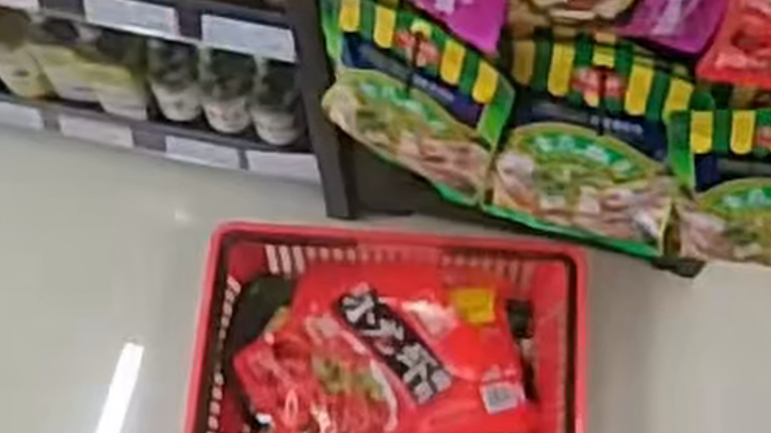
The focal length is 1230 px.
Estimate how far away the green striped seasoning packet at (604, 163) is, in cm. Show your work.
Edges: (610, 40), (582, 243)
Actual span ~ 17.9 cm
Apparent span = sqrt((610 - 582)**2 + (243 - 40)**2) = 205 px
Depth = focal length * actual span / apparent span = 1230 * 17.9 / 205 = 107.4 cm
